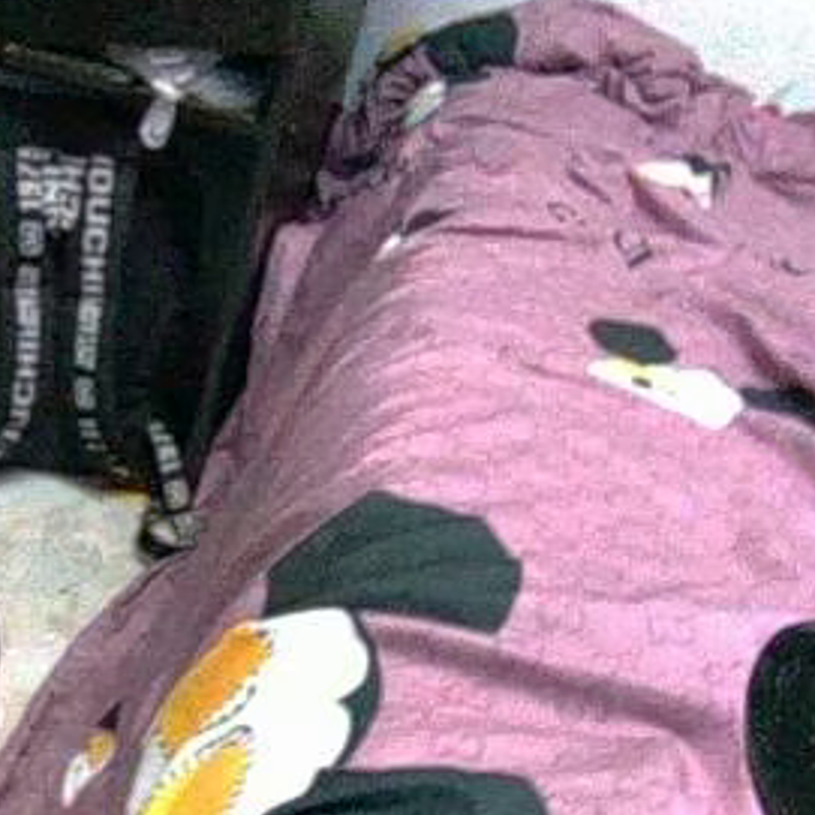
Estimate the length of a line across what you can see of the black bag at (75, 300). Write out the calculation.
Physical size ≈ 32.6 cm
Opposite edges: (19, 464), (134, 132)
Apparent size = √((134 - 19)² + (464 - 132)²) = 351 px
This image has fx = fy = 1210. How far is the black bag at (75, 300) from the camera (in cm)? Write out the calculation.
Depth = focal length × physical size / apparent size = 1210 × 32.6 / 351 = 112.4 cm
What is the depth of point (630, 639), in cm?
39.1
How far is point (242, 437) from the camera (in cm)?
112.4
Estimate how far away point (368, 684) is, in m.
0.38
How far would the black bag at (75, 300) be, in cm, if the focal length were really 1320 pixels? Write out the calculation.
Depth = focal length × physical size / apparent size = 1320 × 32.6 / 351 = 122.6 cm
